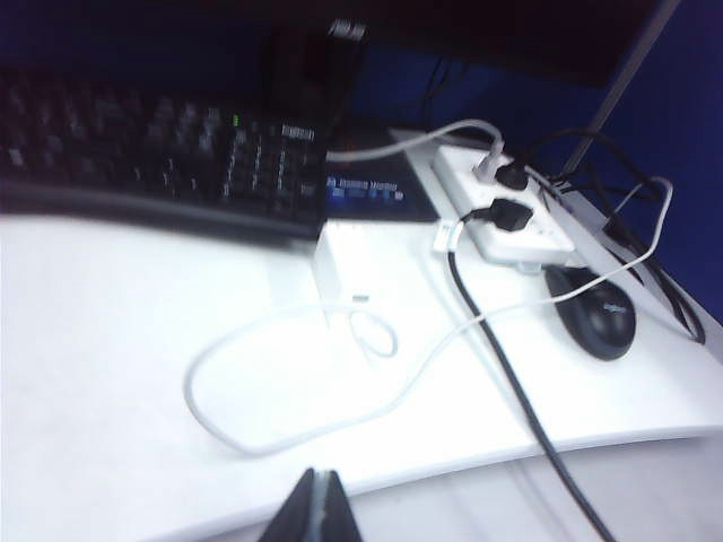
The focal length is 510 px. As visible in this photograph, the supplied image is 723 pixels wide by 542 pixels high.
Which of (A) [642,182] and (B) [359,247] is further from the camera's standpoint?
(A) [642,182]

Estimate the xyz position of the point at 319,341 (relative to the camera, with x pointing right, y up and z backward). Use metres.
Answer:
(-0.035, -0.047, -0.346)

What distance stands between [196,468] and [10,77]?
1.179 ft

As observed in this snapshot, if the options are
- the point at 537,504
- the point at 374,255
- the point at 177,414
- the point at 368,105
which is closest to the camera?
the point at 177,414

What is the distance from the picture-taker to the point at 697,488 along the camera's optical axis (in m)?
0.418

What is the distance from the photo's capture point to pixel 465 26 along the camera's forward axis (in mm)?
456

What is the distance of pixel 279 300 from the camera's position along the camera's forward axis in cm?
36.4

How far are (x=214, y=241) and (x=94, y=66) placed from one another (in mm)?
257

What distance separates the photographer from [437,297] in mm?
420

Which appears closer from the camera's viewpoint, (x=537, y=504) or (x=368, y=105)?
(x=537, y=504)

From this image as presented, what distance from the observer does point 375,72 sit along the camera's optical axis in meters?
0.615

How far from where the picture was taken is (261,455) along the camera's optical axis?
27.2 cm

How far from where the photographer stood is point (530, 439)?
1.104 feet

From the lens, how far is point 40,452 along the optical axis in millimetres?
240

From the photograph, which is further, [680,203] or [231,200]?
[680,203]

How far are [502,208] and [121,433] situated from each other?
35.7 centimetres

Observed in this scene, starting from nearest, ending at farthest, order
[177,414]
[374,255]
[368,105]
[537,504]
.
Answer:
[177,414] → [537,504] → [374,255] → [368,105]

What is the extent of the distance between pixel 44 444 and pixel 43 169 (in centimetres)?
19.7

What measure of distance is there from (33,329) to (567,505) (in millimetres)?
360

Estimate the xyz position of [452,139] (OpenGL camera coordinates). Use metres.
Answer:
(0.106, 0.174, -0.671)

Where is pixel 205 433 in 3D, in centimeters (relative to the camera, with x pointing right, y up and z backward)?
(-8.8, -8.5, -27.2)

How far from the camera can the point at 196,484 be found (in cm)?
25.1

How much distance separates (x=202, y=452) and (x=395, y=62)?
503 millimetres
